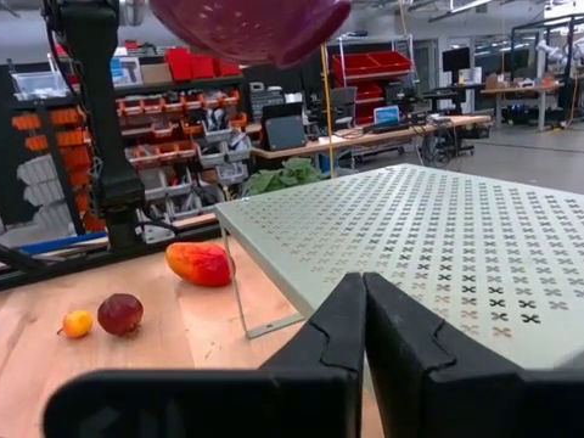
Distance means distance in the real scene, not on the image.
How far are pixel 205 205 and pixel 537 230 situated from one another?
2474 millimetres

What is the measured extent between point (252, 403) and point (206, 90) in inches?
103.83

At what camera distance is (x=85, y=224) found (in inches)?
112.50

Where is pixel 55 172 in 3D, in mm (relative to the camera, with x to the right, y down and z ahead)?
(-1585, -314, 2769)

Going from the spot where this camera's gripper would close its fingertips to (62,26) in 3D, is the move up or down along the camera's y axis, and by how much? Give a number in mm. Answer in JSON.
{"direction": "up", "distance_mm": 282}

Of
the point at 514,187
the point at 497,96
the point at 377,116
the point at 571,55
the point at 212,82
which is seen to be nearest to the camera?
the point at 514,187

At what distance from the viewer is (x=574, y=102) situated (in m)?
5.015

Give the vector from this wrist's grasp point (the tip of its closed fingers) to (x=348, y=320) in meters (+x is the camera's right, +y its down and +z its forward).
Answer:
(-0.008, 0.000, -0.033)

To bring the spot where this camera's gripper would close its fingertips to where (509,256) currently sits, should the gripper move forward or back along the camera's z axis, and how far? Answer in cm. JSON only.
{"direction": "forward", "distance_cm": 9.1}

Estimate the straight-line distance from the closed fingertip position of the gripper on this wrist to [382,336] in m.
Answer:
0.029

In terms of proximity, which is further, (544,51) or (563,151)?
(544,51)

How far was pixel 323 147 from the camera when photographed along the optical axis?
102.04 inches

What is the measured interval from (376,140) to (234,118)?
969 mm

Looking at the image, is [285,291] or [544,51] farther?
[544,51]

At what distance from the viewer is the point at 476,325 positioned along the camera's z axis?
0.487 ft

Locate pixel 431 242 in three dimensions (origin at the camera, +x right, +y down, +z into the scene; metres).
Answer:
(0.084, 0.014, 0.230)

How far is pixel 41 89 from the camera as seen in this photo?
2.827m

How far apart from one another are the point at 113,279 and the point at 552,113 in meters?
6.110

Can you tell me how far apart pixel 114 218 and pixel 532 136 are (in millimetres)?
5608

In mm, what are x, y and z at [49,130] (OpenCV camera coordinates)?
(-1578, -575, 2690)

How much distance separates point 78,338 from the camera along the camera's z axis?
0.489 meters

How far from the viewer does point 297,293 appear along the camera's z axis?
0.198 metres

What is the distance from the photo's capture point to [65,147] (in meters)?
2.762

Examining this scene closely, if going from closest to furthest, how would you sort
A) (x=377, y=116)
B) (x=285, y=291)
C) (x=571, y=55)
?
(x=285, y=291)
(x=377, y=116)
(x=571, y=55)

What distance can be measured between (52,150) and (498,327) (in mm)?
3099

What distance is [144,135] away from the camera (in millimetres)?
2462

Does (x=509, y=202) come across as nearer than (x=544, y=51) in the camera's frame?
Yes
